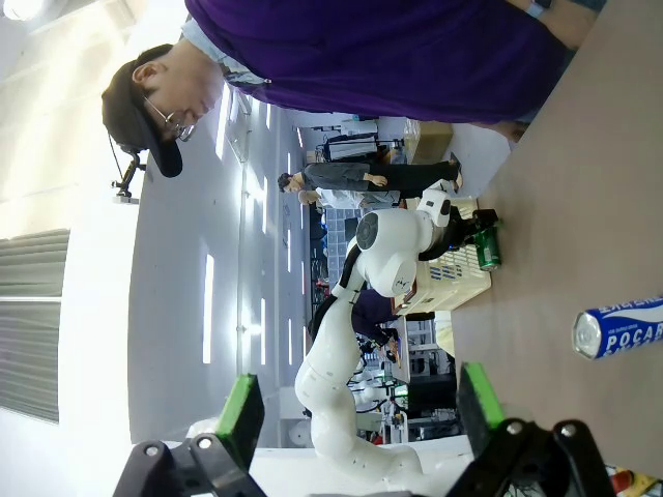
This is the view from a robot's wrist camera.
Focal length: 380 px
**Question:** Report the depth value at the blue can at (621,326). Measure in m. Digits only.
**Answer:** 0.29

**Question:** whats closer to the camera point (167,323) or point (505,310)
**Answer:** point (505,310)

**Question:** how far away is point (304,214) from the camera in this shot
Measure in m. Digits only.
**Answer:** 5.34

